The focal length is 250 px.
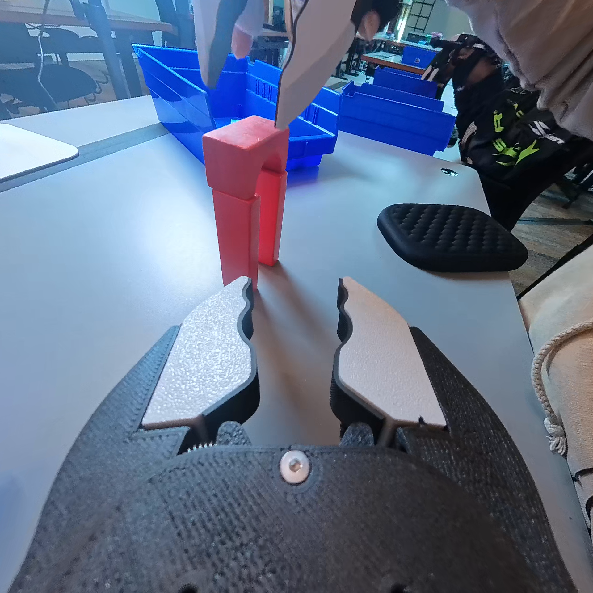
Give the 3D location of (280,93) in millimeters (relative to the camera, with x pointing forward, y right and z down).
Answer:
(133, -9, -108)

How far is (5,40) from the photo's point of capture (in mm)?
1248

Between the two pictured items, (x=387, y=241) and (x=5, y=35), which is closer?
(x=387, y=241)

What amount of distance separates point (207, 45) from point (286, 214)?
0.653ft

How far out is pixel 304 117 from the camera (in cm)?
43.4

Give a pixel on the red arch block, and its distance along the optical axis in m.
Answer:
[237, 160], 0.141 m

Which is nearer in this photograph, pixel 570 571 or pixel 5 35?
pixel 570 571

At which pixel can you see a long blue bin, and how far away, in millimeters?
[179,96], 335 millimeters

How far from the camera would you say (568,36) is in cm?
19.2

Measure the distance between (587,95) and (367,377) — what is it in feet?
1.073

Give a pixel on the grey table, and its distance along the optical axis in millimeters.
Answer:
(96, 256), 229 millimeters

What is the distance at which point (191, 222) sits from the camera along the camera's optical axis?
28.3cm

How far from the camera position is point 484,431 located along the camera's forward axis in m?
0.060

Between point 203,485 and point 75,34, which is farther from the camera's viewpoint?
point 75,34

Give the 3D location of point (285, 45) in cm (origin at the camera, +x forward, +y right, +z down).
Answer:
(298.6, -12.8, -301.6)

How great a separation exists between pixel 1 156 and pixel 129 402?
452 mm

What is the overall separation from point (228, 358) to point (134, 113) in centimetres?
62.7

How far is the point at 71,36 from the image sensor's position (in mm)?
1432

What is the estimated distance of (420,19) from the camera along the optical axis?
14.001ft

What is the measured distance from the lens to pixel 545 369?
0.609 ft
